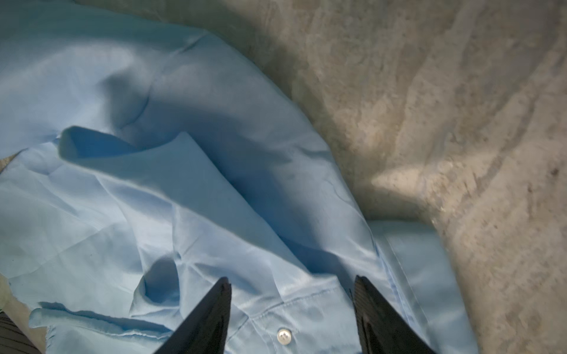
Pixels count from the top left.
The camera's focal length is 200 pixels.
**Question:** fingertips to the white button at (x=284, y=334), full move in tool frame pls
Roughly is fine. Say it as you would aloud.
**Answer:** left by zero inches, down by three inches, forward by one inch

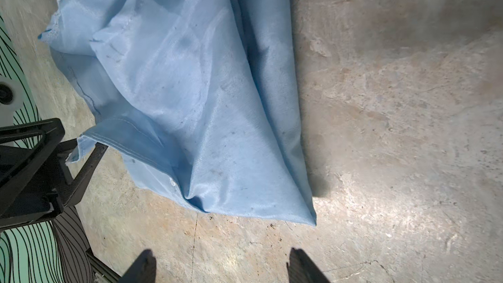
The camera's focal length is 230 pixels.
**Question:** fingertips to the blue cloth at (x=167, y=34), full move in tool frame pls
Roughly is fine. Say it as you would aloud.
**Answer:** left by one inch, up by three inches, forward by four inches

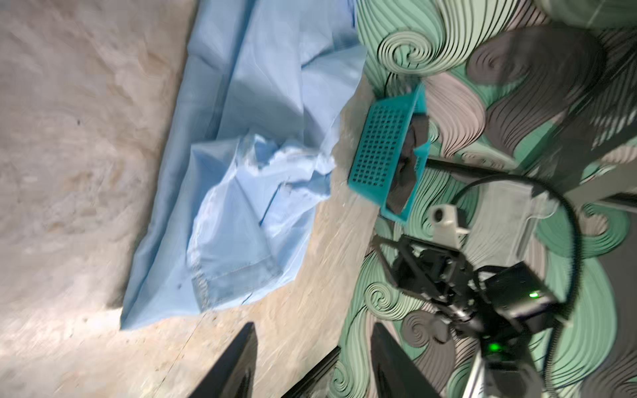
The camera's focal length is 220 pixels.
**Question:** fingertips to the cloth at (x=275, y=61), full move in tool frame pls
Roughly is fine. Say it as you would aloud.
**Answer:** left by two inches, up by four inches, forward by nine inches

